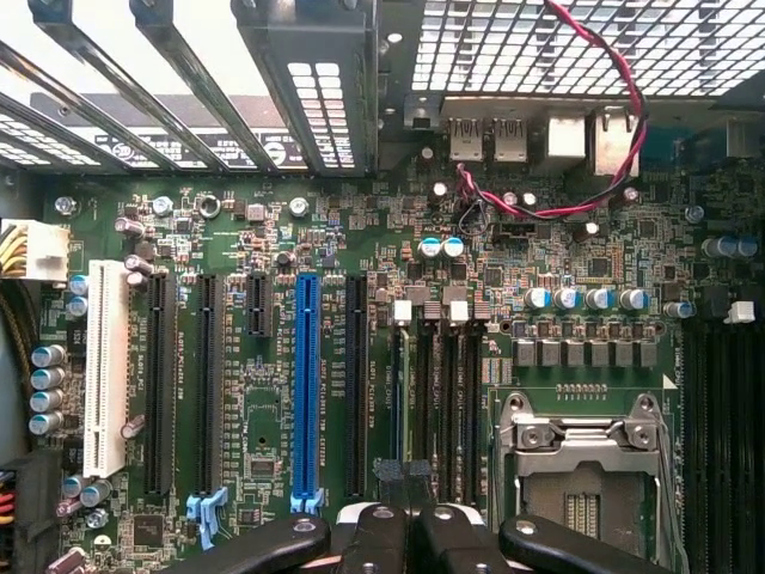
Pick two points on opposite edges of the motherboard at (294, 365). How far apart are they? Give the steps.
Physical size ≈ 26.6 cm
Edges: (58, 367), (681, 364)
Size in pixels = √((681 − 58)² + (367 − 364)²) = 623 px
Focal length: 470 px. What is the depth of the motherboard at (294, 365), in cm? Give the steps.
Distance = focal length × physical size ÷ size in pixels = 470 × 26.6 ÷ 623 = 20.1 cm
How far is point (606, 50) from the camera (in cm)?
9.9
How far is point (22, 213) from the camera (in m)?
0.194
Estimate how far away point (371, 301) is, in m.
0.200
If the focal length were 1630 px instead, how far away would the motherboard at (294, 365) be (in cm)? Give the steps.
Distance = focal length × physical size ÷ size in pixels = 1630 × 26.6 ÷ 623 = 69.6 cm
